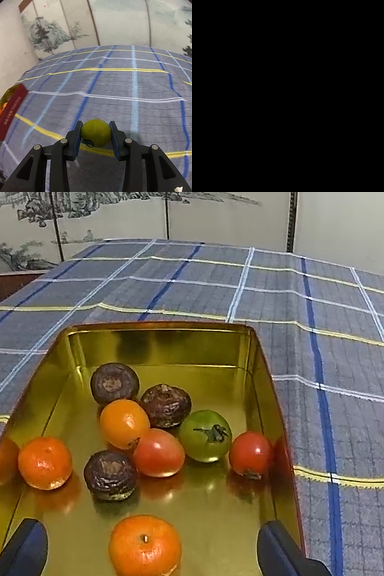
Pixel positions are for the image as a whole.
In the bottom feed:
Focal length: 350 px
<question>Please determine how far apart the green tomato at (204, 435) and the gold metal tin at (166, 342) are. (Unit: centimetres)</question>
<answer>12.3</answer>
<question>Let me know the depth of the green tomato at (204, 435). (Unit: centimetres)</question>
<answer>22.3</answer>
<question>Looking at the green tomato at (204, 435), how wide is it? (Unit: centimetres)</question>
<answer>3.5</answer>
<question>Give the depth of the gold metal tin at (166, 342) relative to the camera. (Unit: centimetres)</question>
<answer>31.1</answer>
